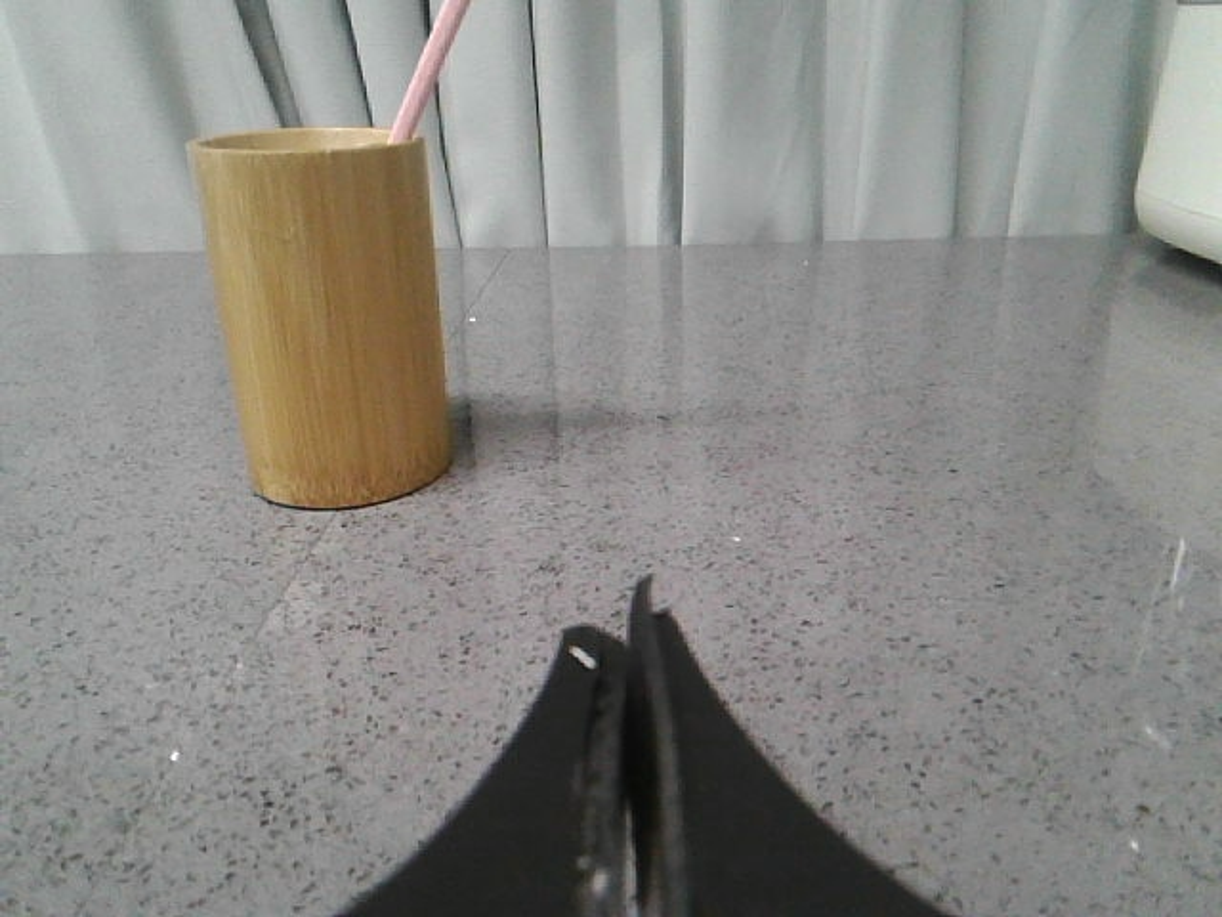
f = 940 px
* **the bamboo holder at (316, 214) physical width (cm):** 7.6
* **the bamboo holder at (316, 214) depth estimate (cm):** 31.4
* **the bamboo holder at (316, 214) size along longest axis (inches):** 5.9
